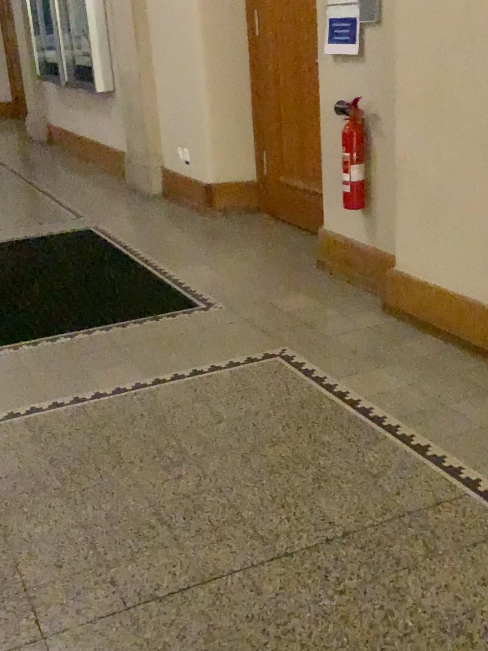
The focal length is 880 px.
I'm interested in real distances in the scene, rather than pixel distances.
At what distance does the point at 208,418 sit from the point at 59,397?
2.02 ft

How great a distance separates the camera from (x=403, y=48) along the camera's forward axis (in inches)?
138

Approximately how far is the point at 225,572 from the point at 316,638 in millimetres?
342

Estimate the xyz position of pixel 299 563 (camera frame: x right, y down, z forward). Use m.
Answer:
(0.14, 0.60, 2.23)

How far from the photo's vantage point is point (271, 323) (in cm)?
397

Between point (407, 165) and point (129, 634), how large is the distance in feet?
7.69

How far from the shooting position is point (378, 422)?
2.95 m

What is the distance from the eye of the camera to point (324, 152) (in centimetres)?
454

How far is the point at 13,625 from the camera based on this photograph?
2.07m

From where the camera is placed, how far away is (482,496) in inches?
96.6

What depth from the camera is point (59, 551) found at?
2.35 metres

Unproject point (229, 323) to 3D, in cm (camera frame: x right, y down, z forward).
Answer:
(-7, -1, 399)

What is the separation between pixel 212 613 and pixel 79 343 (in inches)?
77.4

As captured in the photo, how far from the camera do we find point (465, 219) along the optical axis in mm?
3380

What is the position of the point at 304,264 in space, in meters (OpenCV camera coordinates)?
(0.33, -0.33, 4.78)

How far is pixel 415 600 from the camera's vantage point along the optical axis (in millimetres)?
2054
